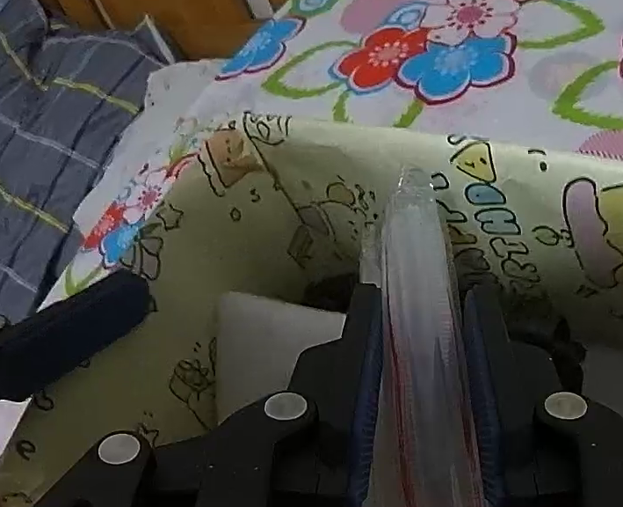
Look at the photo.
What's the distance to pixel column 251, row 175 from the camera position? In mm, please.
The depth is 183 millimetres.
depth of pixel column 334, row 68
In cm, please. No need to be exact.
Pixel column 334, row 68 sits about 35 centimetres away.
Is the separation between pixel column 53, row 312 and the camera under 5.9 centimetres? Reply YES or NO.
NO
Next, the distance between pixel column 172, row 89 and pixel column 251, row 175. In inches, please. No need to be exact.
Roughly 19 inches.
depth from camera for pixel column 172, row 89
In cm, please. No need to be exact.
The depth is 61 centimetres.
